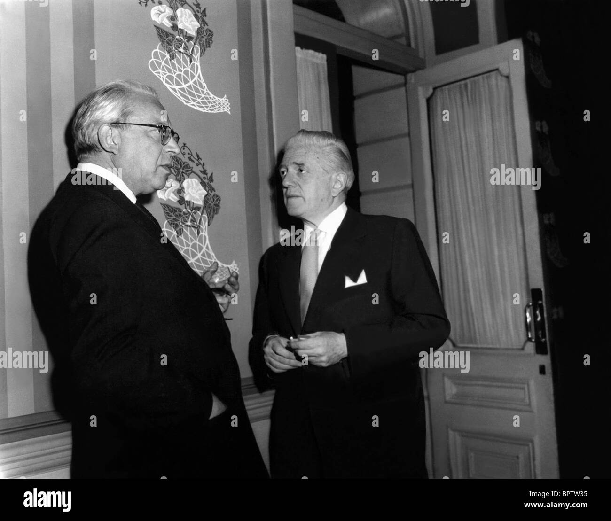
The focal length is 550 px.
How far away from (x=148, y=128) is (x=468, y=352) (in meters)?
2.16

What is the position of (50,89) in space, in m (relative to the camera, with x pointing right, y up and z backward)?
(-0.76, 0.51, -1.62)

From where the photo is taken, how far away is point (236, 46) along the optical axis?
7.16ft

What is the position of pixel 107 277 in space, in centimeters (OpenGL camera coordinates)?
(-45, -4, -123)

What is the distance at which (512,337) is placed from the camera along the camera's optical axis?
280 centimetres

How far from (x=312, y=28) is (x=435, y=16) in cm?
106

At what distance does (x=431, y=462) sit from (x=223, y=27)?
8.09ft

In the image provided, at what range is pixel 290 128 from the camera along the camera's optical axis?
2.28m

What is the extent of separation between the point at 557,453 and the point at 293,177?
186cm

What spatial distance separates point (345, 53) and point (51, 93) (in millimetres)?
1684

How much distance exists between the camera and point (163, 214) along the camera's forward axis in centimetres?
188

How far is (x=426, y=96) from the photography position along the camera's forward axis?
3.13 meters

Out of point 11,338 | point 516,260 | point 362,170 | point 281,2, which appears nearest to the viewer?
point 11,338

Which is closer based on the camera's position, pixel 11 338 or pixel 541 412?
pixel 11 338

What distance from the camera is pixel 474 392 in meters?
2.91

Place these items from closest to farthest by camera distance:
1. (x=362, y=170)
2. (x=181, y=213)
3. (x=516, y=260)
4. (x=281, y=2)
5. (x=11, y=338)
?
(x=11, y=338) < (x=181, y=213) < (x=281, y=2) < (x=516, y=260) < (x=362, y=170)

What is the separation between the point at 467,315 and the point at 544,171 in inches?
33.3

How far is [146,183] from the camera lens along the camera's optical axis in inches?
58.3

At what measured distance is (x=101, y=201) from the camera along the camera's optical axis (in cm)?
131

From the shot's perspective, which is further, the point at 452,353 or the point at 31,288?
the point at 452,353

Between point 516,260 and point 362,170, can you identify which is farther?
point 362,170

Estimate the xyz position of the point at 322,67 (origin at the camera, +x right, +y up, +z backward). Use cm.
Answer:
(8, 95, -269)

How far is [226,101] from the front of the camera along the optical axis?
2121 mm
